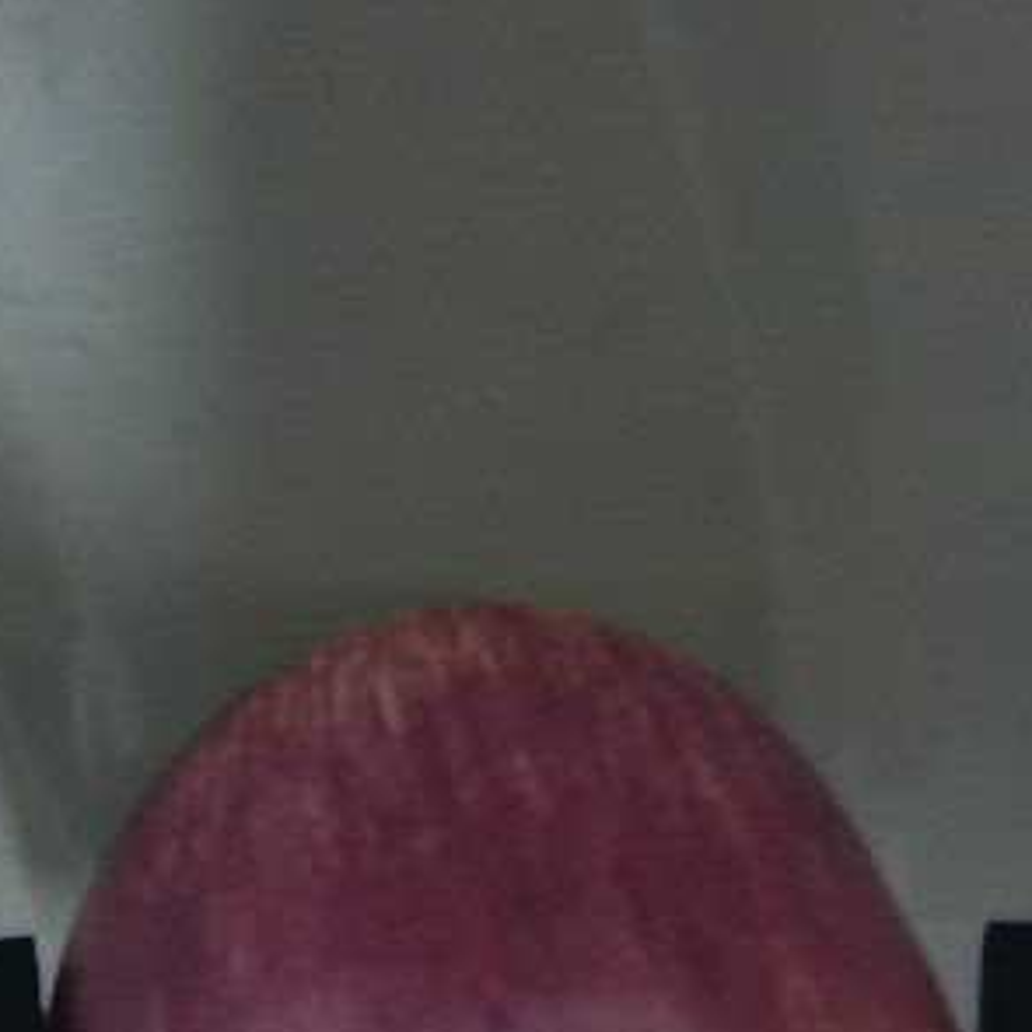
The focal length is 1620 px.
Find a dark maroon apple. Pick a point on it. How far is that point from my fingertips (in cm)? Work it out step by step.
Where the fingertips would meet: pixel (502, 973), depth ≈ 16.0 cm
Dark maroon apple: pixel (488, 928), depth ≈ 12.4 cm
Forward = object depth - fingertip depth = 12.4 - 16.0 = -3.6 cm
Right of the fingertips ≈ -0.4 cm
Down from the fingertips ≈ -1.6 cm
Total distance = sqrt(forward^2 + right^2 + down^2) = sqrt((-3.6)^2 + (-0.4)^2 + (-1.6)^2) = 4.0 cm
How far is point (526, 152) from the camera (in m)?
0.15
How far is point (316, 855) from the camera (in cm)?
13.2
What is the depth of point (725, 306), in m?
0.15
